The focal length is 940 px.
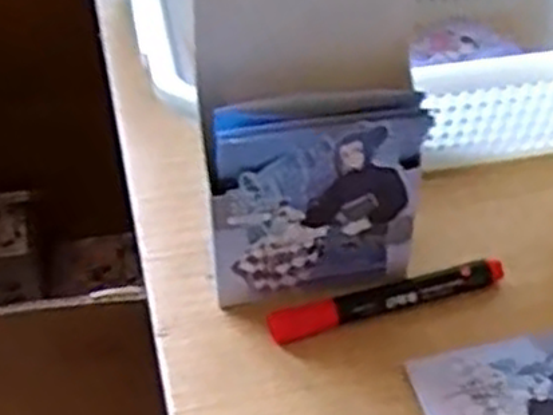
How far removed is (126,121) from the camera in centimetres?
68.9

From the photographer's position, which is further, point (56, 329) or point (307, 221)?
point (56, 329)

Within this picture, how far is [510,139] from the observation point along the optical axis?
0.61 m

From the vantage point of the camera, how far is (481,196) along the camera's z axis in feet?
2.07

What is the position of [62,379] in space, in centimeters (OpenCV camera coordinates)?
(-14.4, 11.6, 65.9)

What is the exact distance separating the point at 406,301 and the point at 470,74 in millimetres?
137

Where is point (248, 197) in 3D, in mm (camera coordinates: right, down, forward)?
(-14, -5, 493)

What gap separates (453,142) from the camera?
23.80 inches

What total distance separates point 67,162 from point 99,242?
119 mm

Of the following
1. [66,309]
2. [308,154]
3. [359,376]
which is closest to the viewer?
[308,154]

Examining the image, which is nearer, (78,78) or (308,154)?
(308,154)

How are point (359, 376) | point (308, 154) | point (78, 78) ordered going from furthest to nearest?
point (78, 78), point (359, 376), point (308, 154)

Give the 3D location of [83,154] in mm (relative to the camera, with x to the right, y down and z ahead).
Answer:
(-241, -67, 1203)

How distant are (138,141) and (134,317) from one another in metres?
0.13

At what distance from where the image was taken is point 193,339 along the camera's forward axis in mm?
542

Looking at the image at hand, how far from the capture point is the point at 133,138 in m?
0.68

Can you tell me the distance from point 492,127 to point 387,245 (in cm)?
12.0

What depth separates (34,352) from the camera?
63.7cm

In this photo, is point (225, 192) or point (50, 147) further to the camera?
point (50, 147)

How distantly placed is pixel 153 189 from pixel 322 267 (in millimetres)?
160

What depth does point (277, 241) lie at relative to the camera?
1.710 ft

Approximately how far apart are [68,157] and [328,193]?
75.4cm

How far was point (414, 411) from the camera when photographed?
50.0 cm
